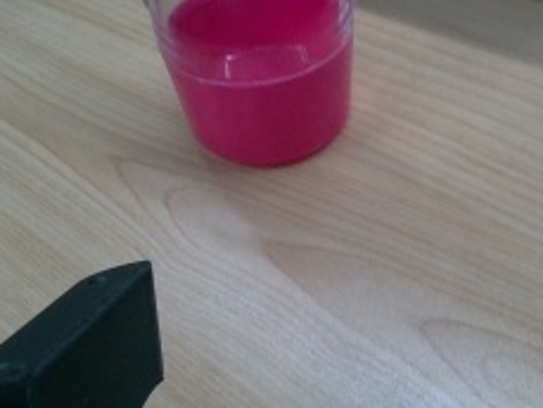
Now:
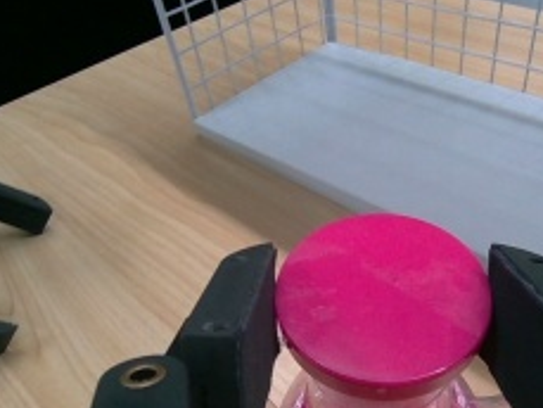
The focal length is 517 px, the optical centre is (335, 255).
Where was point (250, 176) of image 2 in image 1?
out of view
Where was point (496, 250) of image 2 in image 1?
out of view
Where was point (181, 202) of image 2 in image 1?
out of view
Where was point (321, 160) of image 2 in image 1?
out of view
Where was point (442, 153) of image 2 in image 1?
out of view
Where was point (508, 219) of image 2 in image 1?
out of view
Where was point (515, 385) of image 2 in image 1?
on the gripper
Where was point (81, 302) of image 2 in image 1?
out of view
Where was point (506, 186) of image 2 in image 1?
out of view
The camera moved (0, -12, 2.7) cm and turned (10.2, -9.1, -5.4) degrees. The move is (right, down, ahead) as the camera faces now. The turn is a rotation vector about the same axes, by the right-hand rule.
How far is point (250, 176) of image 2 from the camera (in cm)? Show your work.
In image 1: out of view, so can't triangulate
Estimated depth ~ 34.4 cm
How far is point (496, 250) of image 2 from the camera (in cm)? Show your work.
In image 1: out of view, so can't triangulate
Estimated depth ~ 9.5 cm
